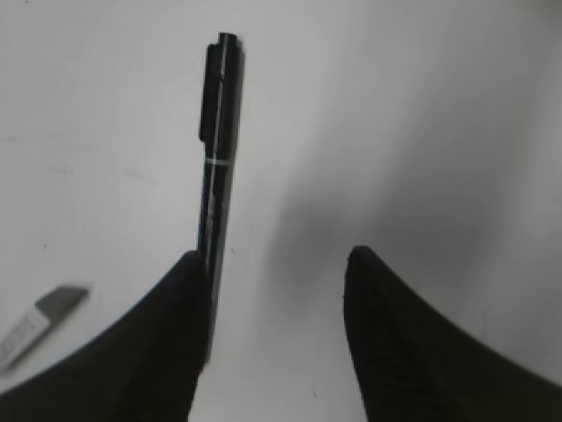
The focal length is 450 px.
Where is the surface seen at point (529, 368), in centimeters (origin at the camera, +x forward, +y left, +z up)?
(17.6, -9.5, -6.0)

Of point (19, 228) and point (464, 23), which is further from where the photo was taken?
point (19, 228)

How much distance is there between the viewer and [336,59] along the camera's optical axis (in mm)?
157

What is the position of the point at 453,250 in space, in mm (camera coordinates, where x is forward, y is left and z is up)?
(167, -64, -15)

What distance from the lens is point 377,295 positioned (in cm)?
9.4

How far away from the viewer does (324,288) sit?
0.568 feet

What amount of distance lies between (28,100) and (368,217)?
5.24 inches

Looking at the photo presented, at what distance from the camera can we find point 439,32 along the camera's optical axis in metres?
0.154

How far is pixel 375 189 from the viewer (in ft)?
0.540

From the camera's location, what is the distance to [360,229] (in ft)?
0.550

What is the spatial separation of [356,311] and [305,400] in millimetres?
91

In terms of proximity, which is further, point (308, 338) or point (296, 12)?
point (308, 338)

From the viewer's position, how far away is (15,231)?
0.176 metres

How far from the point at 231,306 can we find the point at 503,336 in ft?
0.341

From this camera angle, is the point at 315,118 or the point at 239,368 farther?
the point at 239,368

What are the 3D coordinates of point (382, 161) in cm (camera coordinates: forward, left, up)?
(16.2, -3.7, 1.8)

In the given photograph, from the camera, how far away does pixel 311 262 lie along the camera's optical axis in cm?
17.1

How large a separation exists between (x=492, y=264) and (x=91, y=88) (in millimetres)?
161

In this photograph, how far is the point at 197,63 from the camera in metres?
0.160

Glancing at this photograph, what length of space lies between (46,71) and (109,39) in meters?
0.027

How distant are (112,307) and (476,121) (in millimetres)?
154
